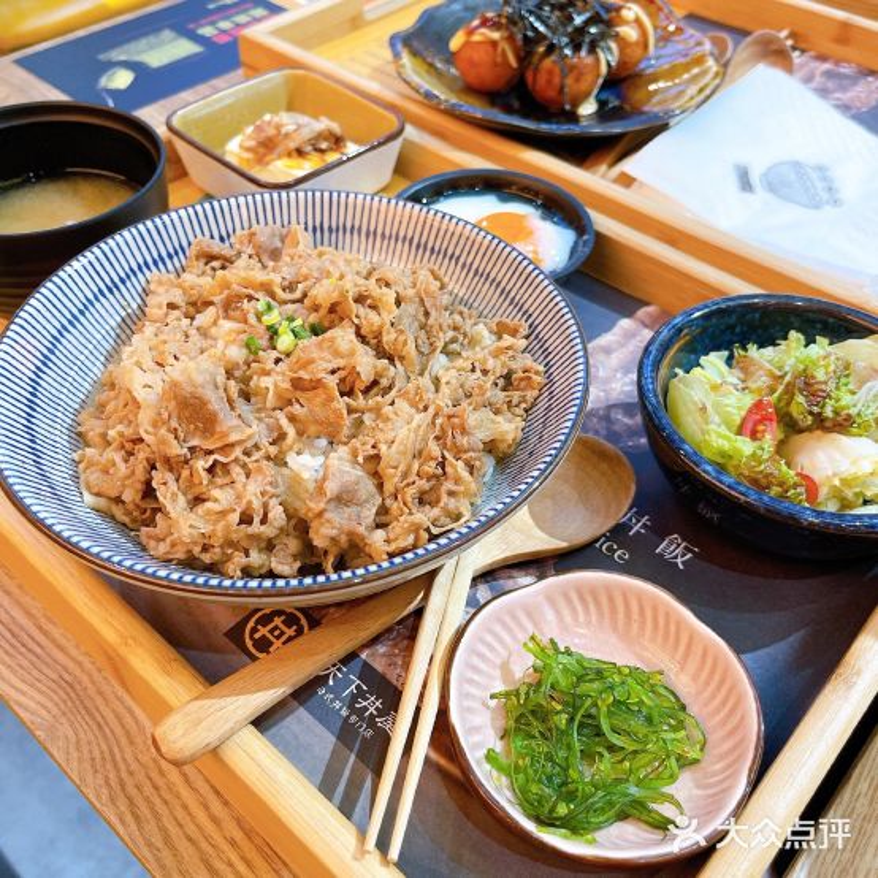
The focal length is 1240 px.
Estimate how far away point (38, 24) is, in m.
0.875
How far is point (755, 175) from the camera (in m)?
0.714
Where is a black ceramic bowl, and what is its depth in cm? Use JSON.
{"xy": [520, 189], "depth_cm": 64.6}
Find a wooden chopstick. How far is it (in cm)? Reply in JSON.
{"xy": [433, 691], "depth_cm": 42.7}
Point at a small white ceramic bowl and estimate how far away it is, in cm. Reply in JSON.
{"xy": [620, 641], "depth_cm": 45.3}
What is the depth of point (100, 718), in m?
0.468
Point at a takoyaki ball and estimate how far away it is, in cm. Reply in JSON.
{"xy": [566, 81], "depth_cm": 71.3}
